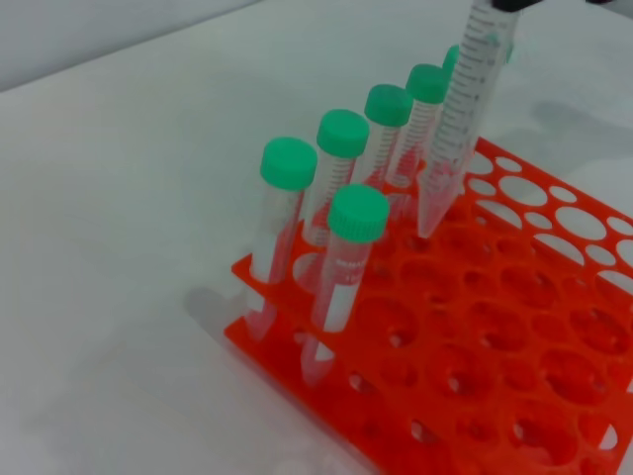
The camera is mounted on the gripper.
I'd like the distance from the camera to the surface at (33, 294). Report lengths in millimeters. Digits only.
286
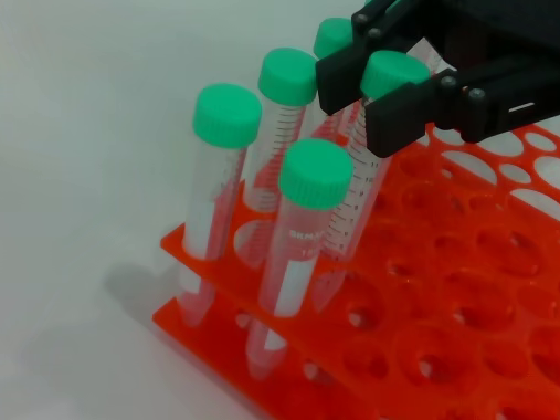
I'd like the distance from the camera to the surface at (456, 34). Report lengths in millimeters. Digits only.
213
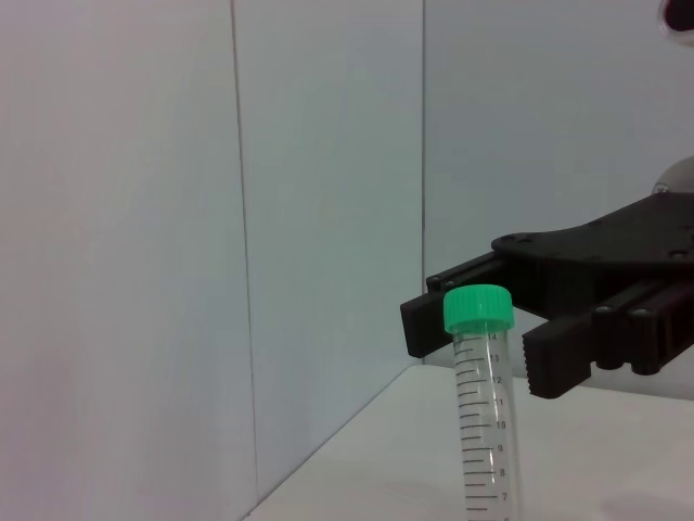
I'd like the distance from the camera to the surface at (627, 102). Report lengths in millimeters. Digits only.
691
